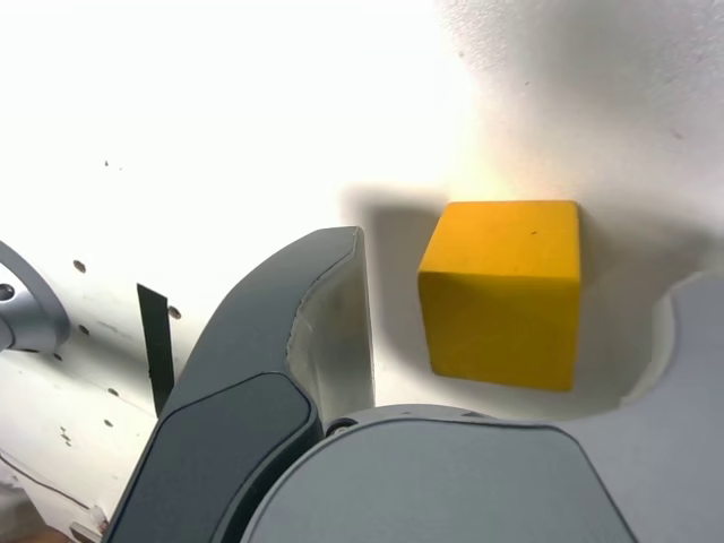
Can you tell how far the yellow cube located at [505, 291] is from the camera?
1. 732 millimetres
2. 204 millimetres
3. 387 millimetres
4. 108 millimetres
4.
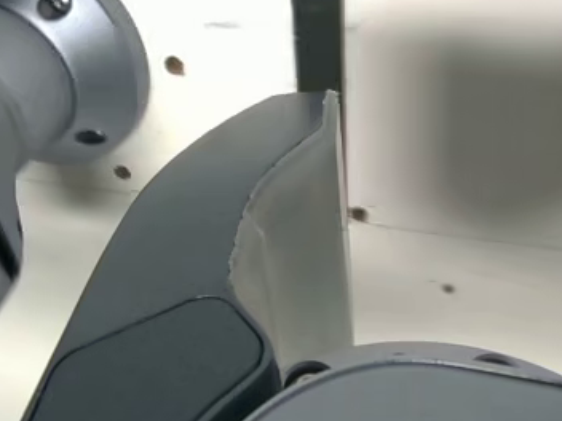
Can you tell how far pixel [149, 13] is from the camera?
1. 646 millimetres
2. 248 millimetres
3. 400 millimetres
2.
